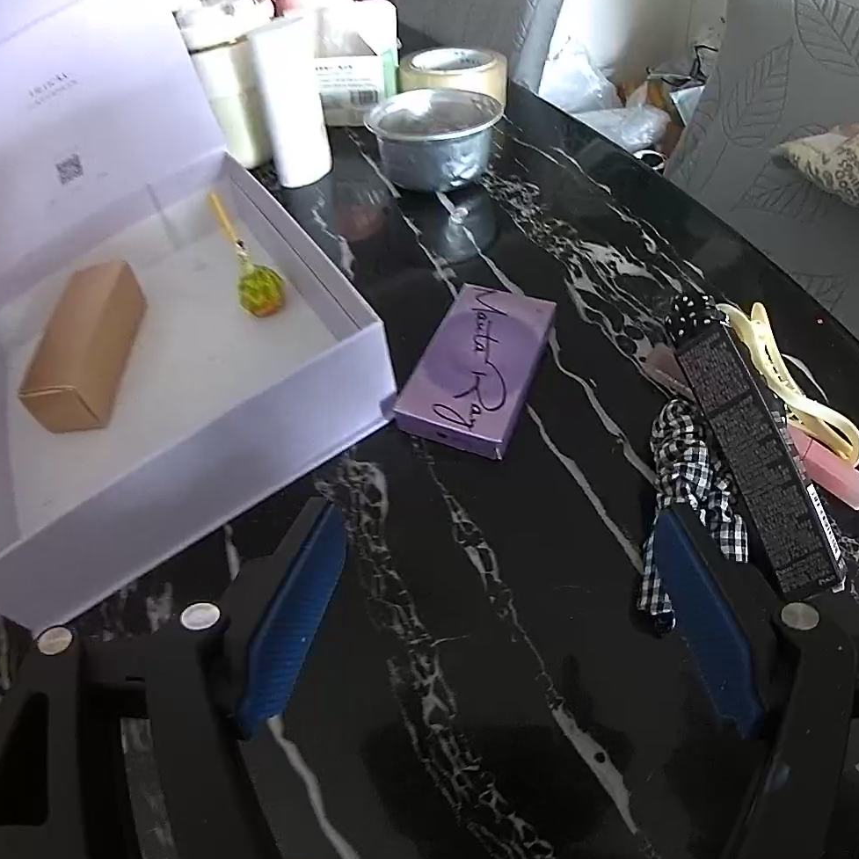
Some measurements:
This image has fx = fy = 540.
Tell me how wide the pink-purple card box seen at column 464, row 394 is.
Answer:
around 51 mm
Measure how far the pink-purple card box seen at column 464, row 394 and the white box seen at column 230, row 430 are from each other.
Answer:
around 101 mm
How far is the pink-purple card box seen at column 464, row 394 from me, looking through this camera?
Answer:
around 236 mm
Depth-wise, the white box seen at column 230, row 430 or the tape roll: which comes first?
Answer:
the white box
